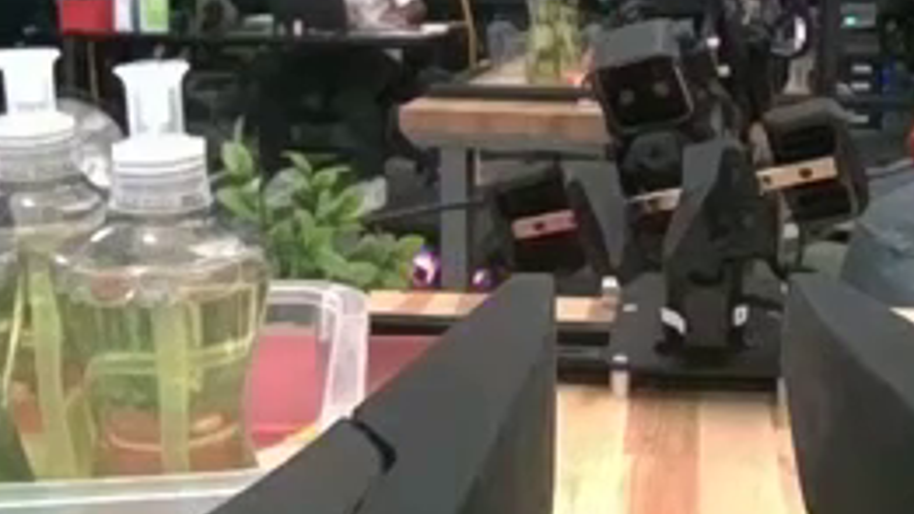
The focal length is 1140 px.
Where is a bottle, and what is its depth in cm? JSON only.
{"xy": [159, 281], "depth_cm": 30.3}
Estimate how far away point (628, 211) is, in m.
0.577
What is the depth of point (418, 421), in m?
0.074
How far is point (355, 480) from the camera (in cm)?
6.7
